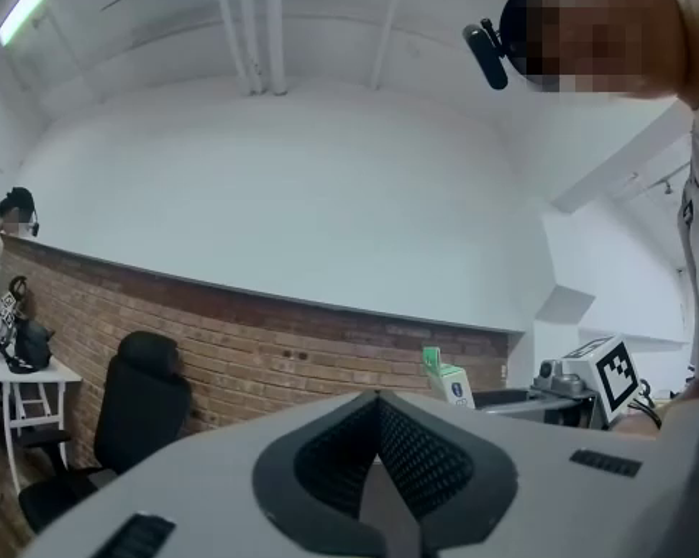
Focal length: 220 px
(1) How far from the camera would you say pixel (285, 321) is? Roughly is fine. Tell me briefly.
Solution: The distance between the lens and pixel (285, 321) is 96 cm.
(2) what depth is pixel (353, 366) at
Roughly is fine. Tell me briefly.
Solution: From where the picture was taken, pixel (353, 366) is about 92 cm away.
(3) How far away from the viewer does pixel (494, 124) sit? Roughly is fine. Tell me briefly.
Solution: Measured from the camera, pixel (494, 124) is 142 cm away.
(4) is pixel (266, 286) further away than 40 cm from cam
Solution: Yep
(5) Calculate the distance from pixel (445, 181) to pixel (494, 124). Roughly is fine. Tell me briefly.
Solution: Measured point to point, pixel (445, 181) and pixel (494, 124) are 110 cm apart.
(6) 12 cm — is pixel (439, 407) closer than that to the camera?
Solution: Yep
